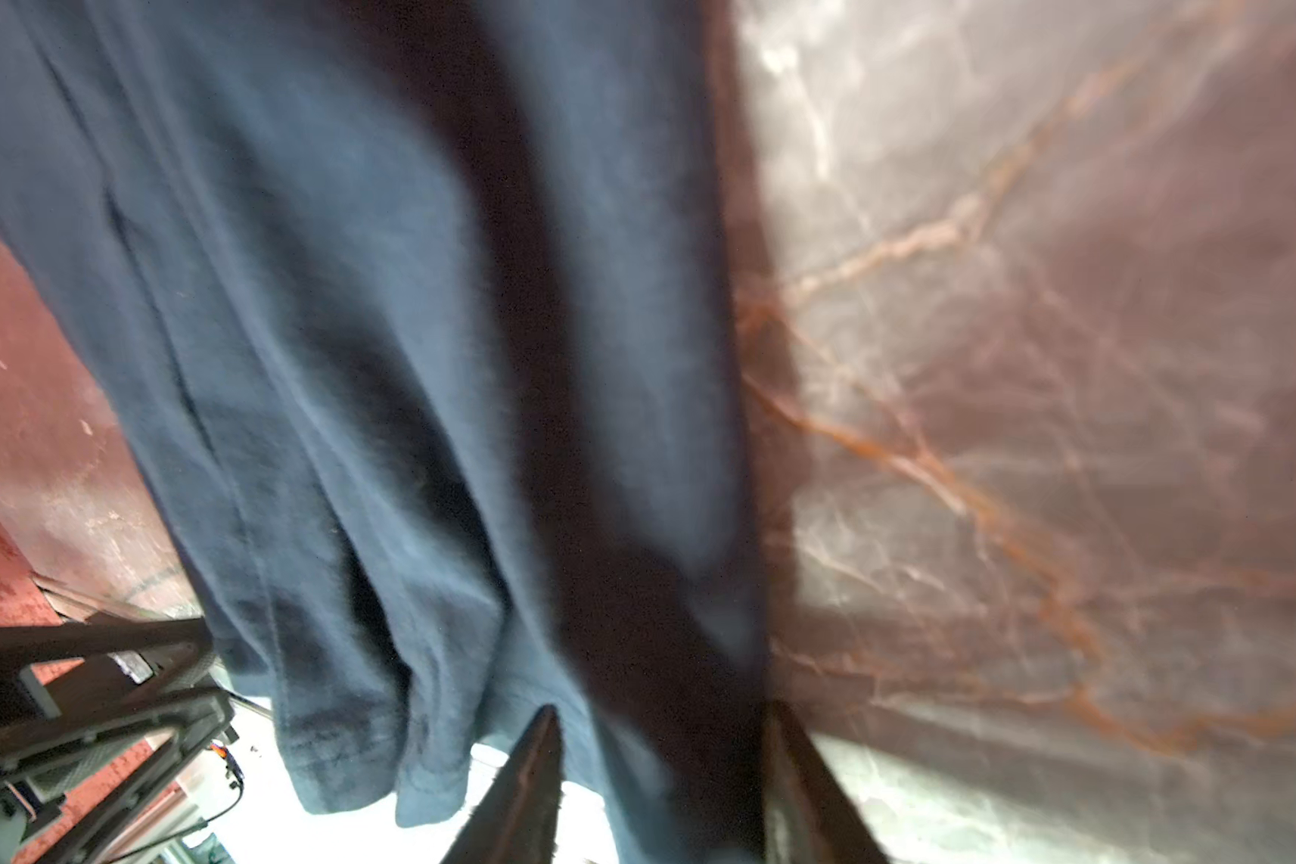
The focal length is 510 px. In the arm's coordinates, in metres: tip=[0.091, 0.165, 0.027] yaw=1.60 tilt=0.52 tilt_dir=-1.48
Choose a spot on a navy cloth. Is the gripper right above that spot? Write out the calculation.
Navy cloth: pixel (358, 228)
Where the gripper would land: (648, 732)
Error right in the image ≈ -0.040 m
Error up in the image ≈ 0.081 m
Image right, in the arm's axes = (cos(yaw), sin(yaw)) = (cos(1.60), sin(1.60)) = (-0.029, 1.000)
Image up, in the arm's axes = (-sin(yaw), cos(yaw)) = (-1.000, -0.029)
Move = error right · image right + error up · image up = -0.040 · (-0.029, 1.000) + 0.081 · (-1.000, -0.029) = (-0.080, -0.042) m
Target = tip + move = (0.091, 0.165) + (-0.080, -0.042) = (0.011, 0.123) m
Length of the move = √((-0.080)² + (-0.042)²) = 0.090 m
Lined up (within 0.02 m)? 0.090 ≥ 0.02, so no
